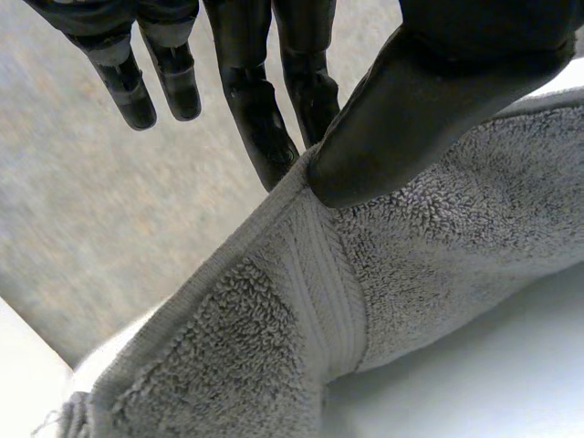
The depth of the spot at (40,246) is 25 inches.
The camera sees the spot at (101,99) at a depth of 25 inches.
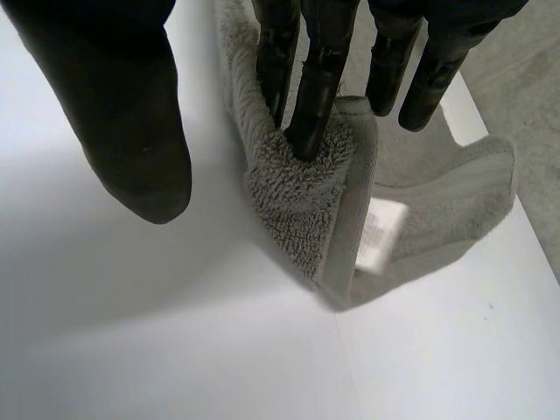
The depth of the spot at (521,193) is 23 inches.
The camera sees the spot at (405,367) at a depth of 9 inches.
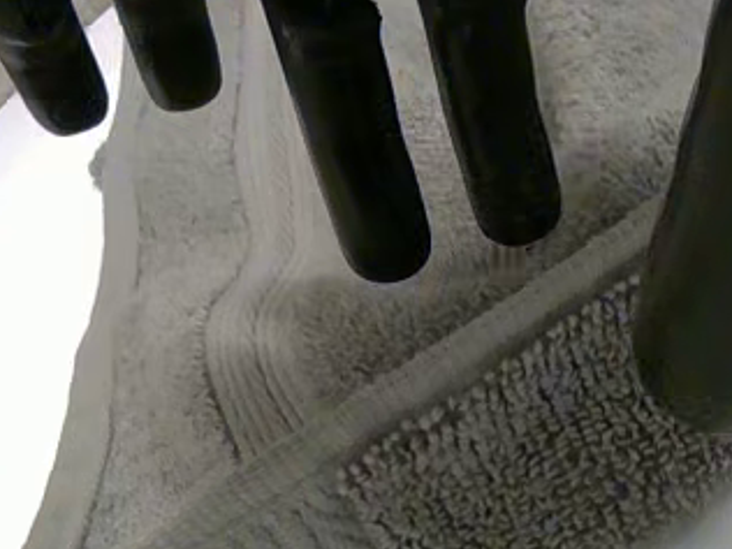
The depth of the spot at (1,404) is 13 inches.
The camera sees the spot at (42,251) at a depth of 16 inches.
